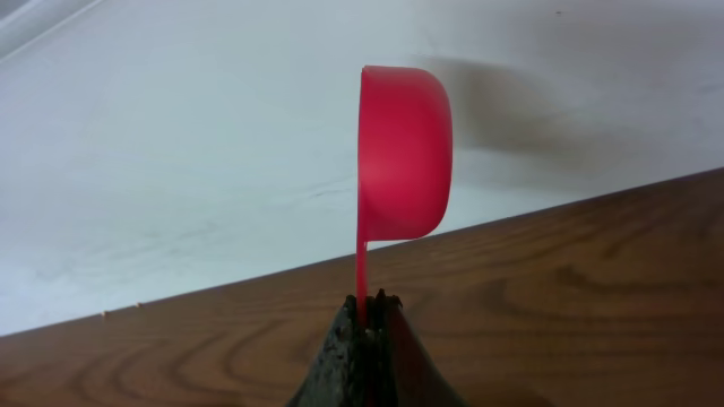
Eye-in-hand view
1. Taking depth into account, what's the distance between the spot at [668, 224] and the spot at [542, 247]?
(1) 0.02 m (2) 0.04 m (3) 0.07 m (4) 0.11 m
(4)
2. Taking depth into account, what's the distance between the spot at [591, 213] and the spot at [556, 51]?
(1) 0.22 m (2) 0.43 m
(1)
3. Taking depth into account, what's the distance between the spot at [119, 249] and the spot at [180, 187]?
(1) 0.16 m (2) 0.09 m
(1)
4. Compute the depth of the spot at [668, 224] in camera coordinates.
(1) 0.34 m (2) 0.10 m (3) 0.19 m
(1)
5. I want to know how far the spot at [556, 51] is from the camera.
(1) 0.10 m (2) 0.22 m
(2)
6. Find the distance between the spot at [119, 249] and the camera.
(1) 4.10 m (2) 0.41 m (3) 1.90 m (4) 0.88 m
(2)
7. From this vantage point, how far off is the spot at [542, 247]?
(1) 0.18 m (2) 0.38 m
(2)
